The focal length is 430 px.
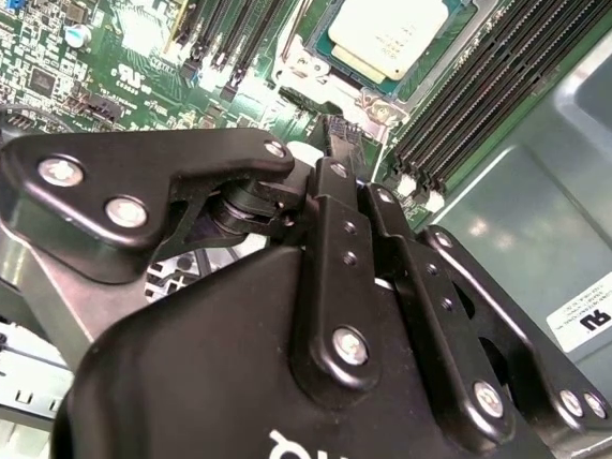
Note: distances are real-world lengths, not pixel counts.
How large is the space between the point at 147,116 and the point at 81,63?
0.039m

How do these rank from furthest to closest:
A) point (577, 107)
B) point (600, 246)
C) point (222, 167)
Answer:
point (577, 107), point (600, 246), point (222, 167)

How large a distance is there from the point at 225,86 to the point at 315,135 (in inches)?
2.79

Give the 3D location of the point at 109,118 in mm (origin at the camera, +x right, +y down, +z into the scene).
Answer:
(-105, -59, 224)

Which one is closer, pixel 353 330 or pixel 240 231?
pixel 353 330

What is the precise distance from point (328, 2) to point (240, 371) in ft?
0.580

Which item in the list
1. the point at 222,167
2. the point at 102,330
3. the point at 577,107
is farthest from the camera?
the point at 577,107

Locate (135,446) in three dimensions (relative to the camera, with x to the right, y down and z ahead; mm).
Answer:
(-20, 25, 49)

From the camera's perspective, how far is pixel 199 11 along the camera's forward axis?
18.9 cm

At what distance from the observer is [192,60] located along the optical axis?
0.629 feet

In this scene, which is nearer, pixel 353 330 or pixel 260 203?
pixel 353 330

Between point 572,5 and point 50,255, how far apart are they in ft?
0.750

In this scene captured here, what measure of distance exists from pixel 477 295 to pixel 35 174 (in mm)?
104

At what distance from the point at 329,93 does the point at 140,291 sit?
15.8 centimetres

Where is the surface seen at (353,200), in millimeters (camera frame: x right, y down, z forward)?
(14, -9, 123)

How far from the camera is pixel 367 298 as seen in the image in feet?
0.266

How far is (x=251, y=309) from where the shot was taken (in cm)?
7.4

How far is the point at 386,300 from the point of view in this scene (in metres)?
0.096

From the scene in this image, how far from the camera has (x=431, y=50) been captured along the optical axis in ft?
0.662

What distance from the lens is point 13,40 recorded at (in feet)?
0.659

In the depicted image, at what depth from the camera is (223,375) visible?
0.061m

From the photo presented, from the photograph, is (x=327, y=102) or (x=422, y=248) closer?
(x=422, y=248)

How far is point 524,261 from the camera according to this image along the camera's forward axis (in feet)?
0.617
